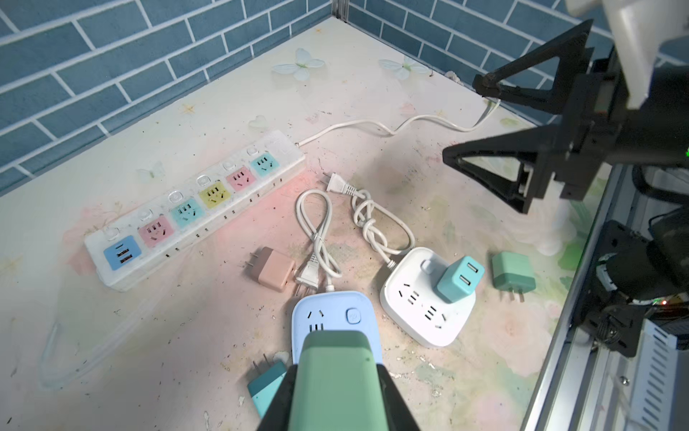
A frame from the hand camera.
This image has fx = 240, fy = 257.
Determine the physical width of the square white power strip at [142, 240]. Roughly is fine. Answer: Just about 8 cm.
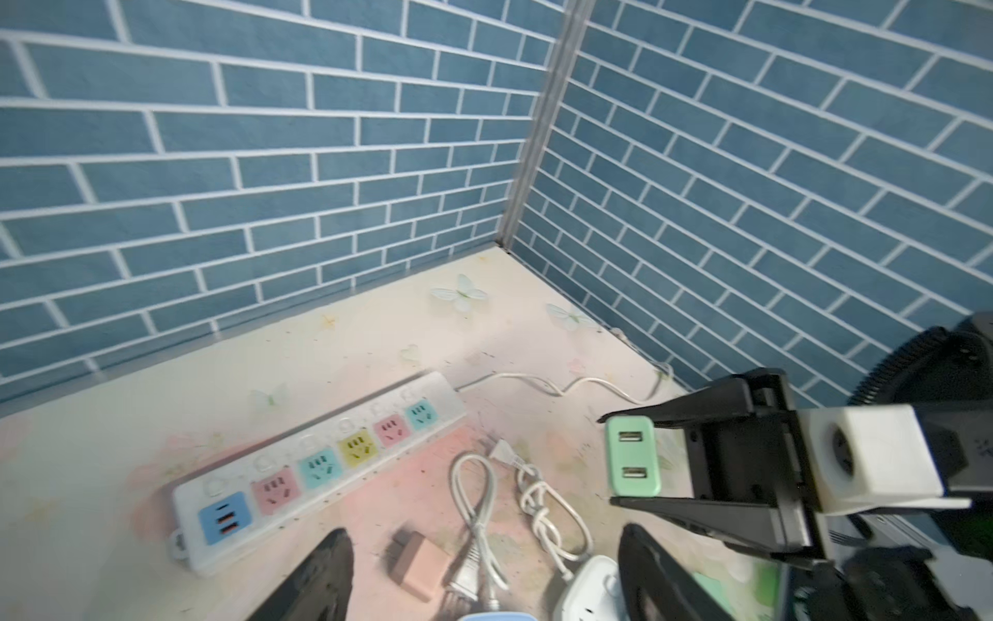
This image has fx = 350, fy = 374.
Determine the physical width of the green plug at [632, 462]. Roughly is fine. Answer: Just about 3 cm.
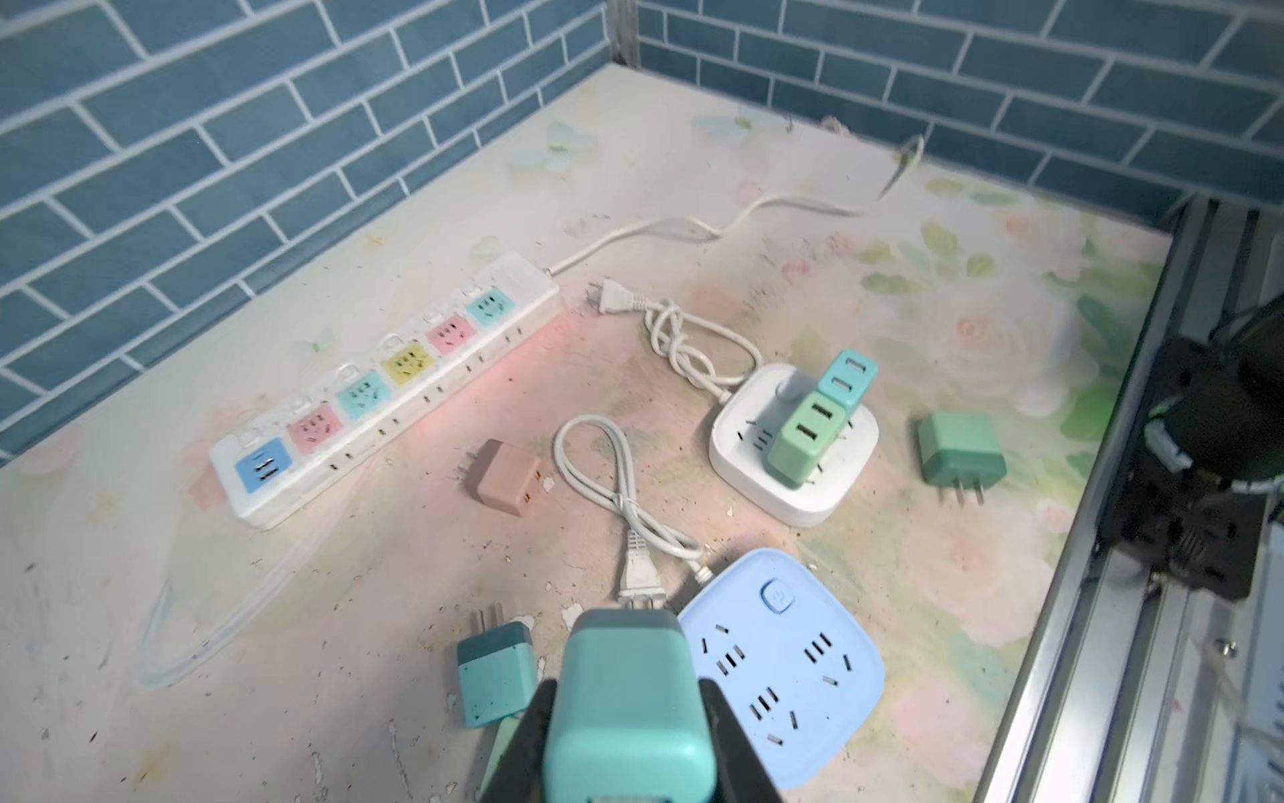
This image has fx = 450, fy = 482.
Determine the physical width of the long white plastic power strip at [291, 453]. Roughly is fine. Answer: Just about 7 cm.
